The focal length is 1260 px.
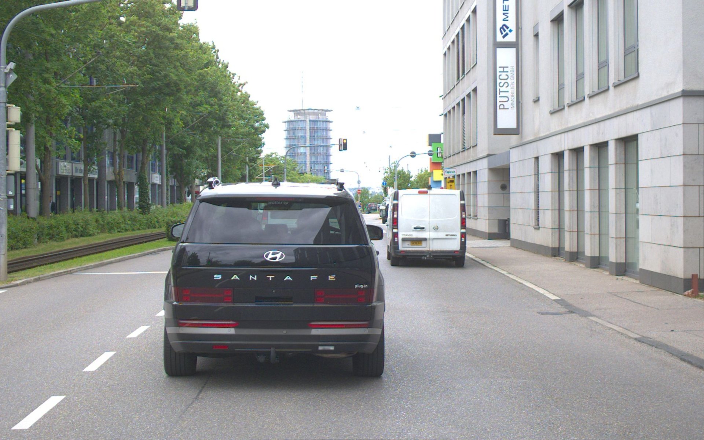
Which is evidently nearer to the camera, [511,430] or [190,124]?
[511,430]

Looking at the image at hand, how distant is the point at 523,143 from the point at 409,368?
3041 centimetres

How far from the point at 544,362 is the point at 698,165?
8.69m

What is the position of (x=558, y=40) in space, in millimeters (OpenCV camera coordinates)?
(5698, -4760, 34289)

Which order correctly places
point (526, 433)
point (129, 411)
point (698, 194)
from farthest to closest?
point (698, 194) > point (129, 411) > point (526, 433)

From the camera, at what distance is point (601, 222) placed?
2826 centimetres

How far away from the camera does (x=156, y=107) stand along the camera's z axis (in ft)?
213

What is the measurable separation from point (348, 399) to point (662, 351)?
17.1 feet

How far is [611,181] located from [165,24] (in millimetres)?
42433

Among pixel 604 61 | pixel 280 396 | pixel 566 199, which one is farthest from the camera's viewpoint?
pixel 566 199

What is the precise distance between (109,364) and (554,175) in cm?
2444

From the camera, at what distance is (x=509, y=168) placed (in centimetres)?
4889

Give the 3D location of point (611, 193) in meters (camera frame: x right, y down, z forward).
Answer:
(5.87, -0.49, 28.21)

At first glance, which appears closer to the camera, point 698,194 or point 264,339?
point 264,339

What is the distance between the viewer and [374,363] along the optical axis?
9800mm

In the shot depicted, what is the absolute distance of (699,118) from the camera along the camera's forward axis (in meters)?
20.3

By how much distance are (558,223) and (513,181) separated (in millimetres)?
14647

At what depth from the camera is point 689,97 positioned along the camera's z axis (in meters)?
20.6

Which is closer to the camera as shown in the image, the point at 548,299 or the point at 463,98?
the point at 548,299

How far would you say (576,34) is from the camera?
31.1m

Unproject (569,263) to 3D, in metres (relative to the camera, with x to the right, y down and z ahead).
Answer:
(5.38, 1.17, 30.69)

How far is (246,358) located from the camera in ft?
31.3

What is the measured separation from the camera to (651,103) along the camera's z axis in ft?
76.4
